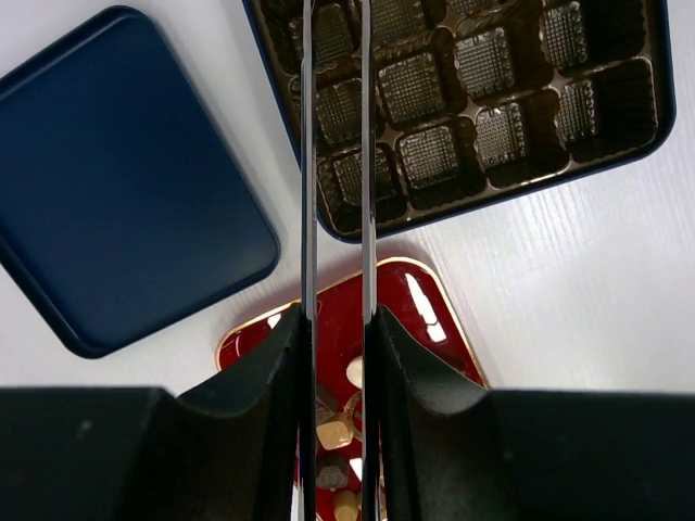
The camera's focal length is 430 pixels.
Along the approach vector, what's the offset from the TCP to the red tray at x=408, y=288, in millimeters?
Close to 93 millimeters.
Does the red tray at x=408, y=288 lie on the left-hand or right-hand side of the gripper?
For the red tray at x=408, y=288, it's right.
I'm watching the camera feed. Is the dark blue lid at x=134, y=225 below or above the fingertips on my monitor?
In the image, the dark blue lid at x=134, y=225 is above the fingertips.
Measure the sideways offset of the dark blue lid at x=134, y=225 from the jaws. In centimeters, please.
Should be 14.5 centimeters left.
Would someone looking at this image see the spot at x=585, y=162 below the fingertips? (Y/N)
N.
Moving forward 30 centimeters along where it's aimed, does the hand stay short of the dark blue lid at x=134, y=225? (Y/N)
N
